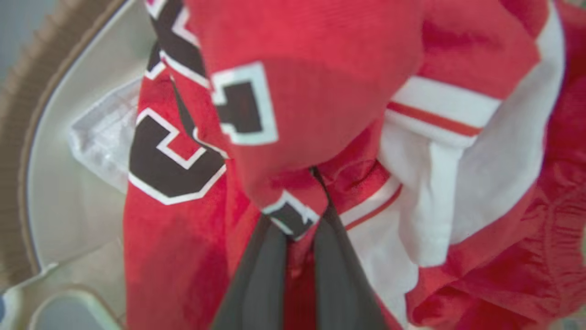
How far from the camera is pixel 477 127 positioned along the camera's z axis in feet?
0.23
